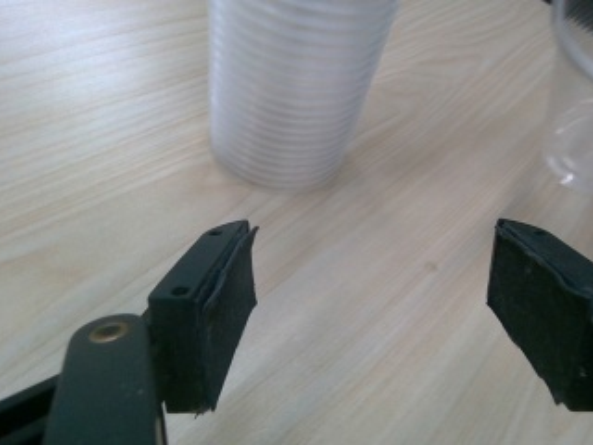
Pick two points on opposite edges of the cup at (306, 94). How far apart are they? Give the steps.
Real size ≈ 6.7 cm
Endpoints: (210, 94), (365, 94)
Size in pixels = 365 − 210 = 155 px
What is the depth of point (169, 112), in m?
0.21
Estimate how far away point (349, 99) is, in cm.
16.6
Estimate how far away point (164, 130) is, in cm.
20.2
